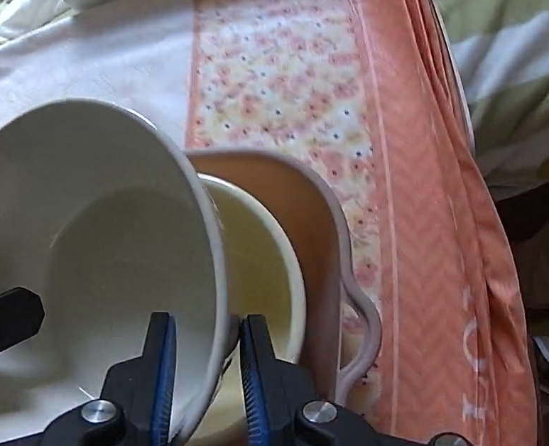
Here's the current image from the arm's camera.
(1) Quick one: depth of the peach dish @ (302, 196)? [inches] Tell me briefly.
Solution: About 7.0 inches from the camera.
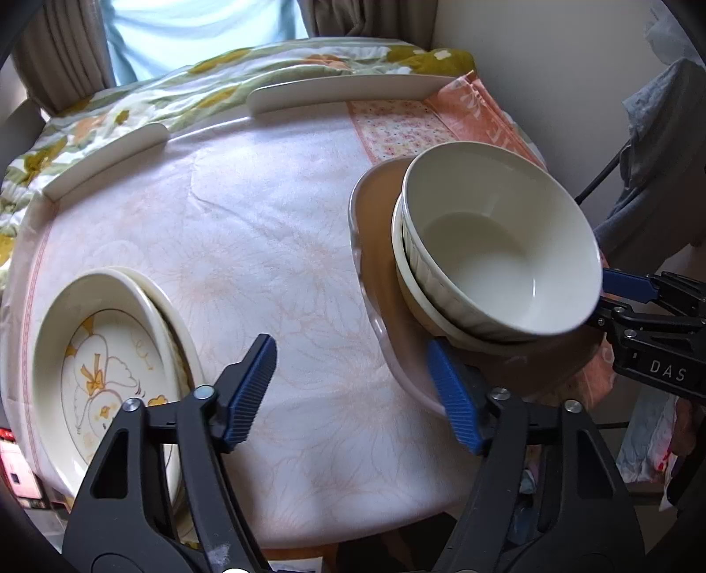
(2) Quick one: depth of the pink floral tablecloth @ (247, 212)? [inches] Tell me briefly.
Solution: About 8.6 inches from the camera.
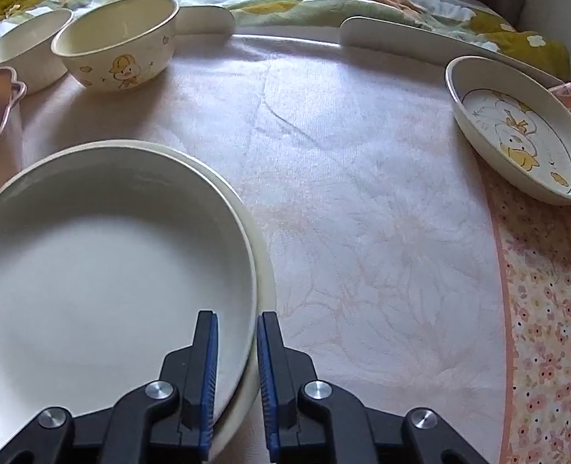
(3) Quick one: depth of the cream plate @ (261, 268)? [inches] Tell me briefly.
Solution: About 5.5 inches from the camera.
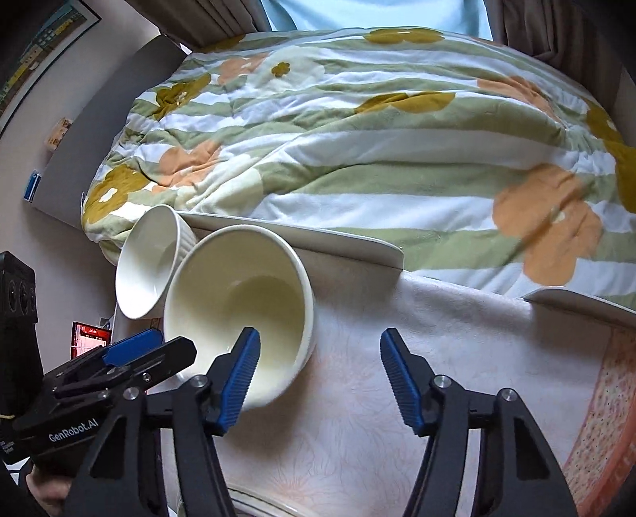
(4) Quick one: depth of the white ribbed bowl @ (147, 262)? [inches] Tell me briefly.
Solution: About 9.4 inches from the camera.
